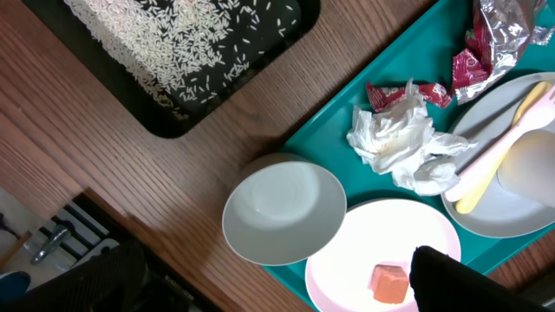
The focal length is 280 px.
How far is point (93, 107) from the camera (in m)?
0.281
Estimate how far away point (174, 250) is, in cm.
33.7
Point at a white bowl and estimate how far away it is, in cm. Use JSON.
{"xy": [286, 204], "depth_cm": 31.6}
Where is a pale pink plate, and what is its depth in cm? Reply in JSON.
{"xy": [390, 225], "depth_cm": 33.4}
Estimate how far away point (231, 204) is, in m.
0.273
